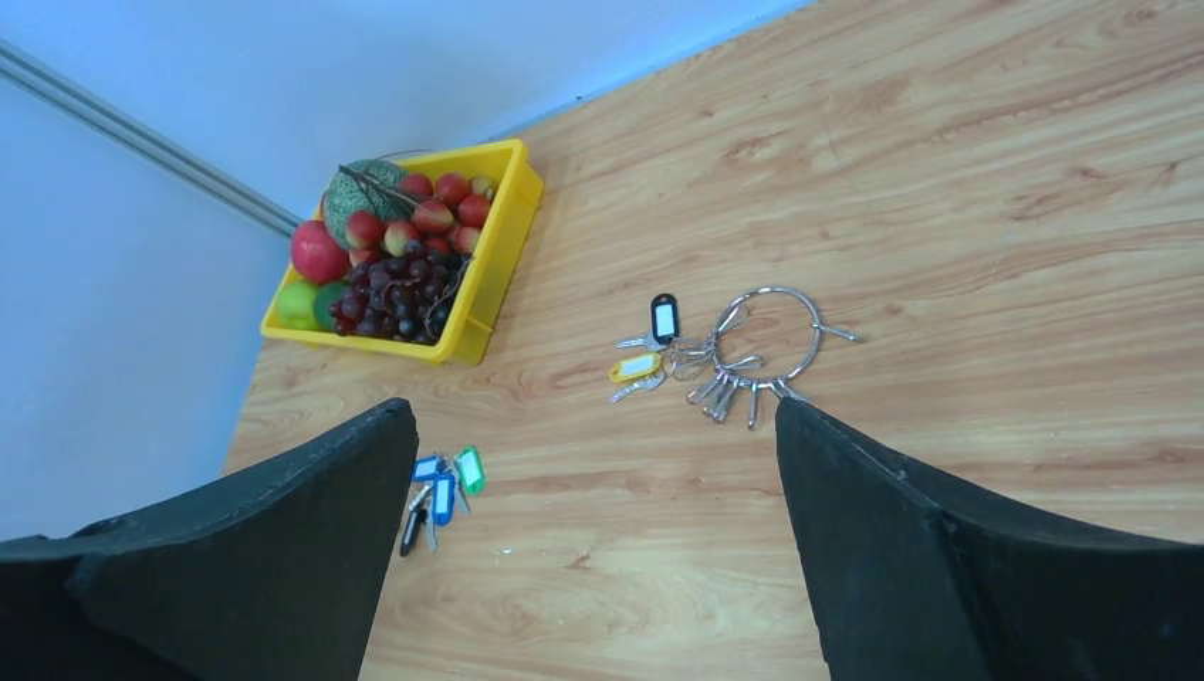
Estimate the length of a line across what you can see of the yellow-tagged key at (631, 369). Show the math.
True span ≈ 4.8 cm
Edge pixels: (609, 376), (661, 360)
Span in the image = √((661 - 609)² + (376 - 360)²) = 54 px
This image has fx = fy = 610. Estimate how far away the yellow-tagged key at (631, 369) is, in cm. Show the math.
Depth = focal length × true span / span in the image = 610 × 4.8 / 54 = 54.2 cm
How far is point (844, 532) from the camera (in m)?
0.08
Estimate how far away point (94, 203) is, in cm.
79.3
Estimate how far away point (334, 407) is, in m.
0.73
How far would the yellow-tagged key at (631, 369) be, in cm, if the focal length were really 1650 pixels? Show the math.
Depth = focal length × true span / span in the image = 1650 × 4.8 / 54 = 146.7 cm
